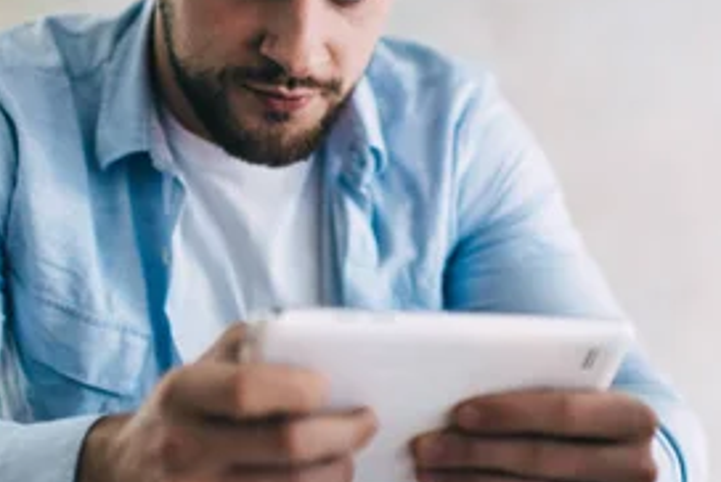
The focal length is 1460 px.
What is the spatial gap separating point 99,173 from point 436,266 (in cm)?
35

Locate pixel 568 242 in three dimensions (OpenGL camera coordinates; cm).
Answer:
(22, 0, -152)

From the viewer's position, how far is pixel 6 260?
4.37 ft

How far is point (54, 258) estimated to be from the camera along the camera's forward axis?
1.31 meters

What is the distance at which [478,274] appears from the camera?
1515mm

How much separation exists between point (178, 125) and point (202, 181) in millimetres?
63

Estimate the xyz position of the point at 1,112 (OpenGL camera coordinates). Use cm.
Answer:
(-33, 12, -134)

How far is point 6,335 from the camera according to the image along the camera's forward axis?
4.46ft

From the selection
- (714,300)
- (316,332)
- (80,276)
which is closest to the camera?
(316,332)

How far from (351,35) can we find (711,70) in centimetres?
218

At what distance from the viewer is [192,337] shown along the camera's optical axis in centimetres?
143

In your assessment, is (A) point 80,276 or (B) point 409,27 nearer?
(A) point 80,276

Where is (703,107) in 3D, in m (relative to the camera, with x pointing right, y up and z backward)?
(0.80, 0.31, -3.38)

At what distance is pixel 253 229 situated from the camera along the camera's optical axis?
149cm

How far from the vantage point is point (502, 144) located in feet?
5.13

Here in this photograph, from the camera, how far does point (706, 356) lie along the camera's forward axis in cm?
340

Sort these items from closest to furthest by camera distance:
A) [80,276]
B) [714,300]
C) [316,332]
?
[316,332], [80,276], [714,300]

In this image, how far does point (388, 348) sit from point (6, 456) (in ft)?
1.02

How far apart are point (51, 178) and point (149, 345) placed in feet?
0.58

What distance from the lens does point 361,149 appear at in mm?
1493

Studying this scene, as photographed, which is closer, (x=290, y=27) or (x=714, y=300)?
(x=290, y=27)

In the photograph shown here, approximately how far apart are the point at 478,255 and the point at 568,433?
664 mm

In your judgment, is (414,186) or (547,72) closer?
(414,186)
